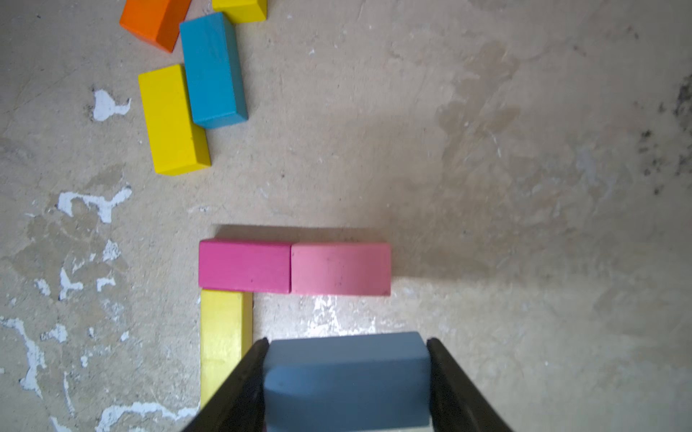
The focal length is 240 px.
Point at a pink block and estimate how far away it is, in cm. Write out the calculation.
Pixel: (342, 269)
Edges: (291, 268), (390, 269)
Span in the image = √((390 − 291)² + (269 − 268)²) = 99 px
Physical span ≈ 6.0 cm
Distance = focal length × physical span ÷ span in the image = 240 × 6.0 ÷ 99 = 14.5 cm
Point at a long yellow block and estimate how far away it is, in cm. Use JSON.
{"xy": [176, 137], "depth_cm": 15.3}
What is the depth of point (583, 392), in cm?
14.8
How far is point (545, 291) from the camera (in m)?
0.149
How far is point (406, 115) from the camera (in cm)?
15.4
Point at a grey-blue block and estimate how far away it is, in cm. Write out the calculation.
Pixel: (349, 383)
Edges: (263, 388), (430, 378)
Span in the image = √((430 − 263)² + (388 − 378)²) = 167 px
Physical span ≈ 5.6 cm
Distance = focal length × physical span ÷ span in the image = 240 × 5.6 ÷ 167 = 8.0 cm
